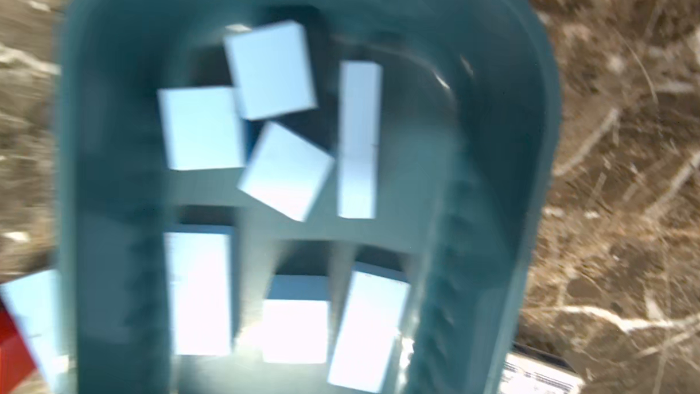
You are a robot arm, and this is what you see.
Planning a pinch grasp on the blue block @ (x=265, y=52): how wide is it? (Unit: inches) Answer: 1.2 in.
